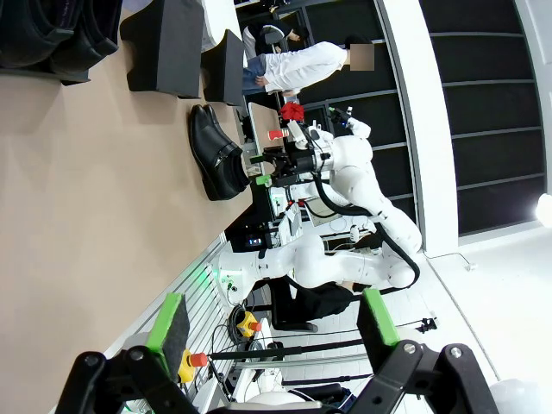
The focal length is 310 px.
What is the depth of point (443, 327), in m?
2.59
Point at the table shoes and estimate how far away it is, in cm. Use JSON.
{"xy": [216, 154], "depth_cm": 80.2}
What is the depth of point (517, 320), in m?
2.20
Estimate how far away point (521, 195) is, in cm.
349.9
